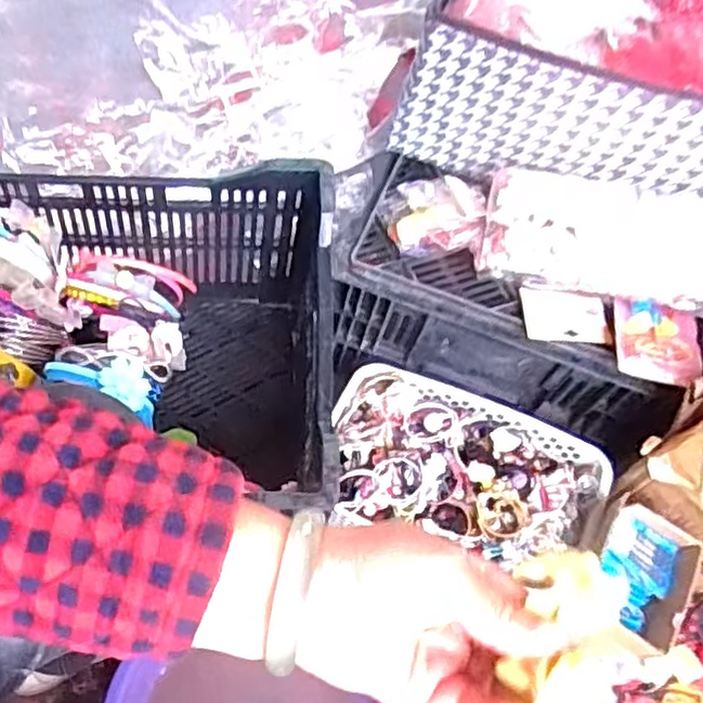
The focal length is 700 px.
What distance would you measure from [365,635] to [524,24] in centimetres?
67.3

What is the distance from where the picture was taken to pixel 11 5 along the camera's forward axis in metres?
1.322

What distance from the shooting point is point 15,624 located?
265 mm

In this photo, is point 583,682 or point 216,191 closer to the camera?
point 583,682

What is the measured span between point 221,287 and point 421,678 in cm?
74.8

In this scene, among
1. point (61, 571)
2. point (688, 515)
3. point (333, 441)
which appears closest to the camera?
point (61, 571)

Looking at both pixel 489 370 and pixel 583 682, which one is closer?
pixel 583 682

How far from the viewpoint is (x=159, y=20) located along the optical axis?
1263 millimetres

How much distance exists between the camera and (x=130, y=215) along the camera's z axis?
0.849 m

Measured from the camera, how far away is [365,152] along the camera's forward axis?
3.279 feet

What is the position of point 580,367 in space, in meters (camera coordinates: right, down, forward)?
(0.222, 0.030, 0.813)

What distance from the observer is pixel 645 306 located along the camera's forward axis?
81.5 centimetres

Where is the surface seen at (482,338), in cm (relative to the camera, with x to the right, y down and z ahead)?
(12.9, -0.2, 83.5)

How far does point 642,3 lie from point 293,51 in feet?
1.560

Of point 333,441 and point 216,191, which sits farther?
point 216,191

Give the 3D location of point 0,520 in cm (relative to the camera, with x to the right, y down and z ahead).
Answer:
(-14.2, 6.7, 25.4)

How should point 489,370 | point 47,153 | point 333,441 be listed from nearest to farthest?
point 333,441 → point 489,370 → point 47,153

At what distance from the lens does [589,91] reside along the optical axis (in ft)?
2.464

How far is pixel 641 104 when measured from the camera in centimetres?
75.1

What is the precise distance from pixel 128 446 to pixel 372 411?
1.819 feet

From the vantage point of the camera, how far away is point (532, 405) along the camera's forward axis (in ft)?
2.933

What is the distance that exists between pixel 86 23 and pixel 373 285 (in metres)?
0.873

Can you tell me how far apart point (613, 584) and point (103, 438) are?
215 mm
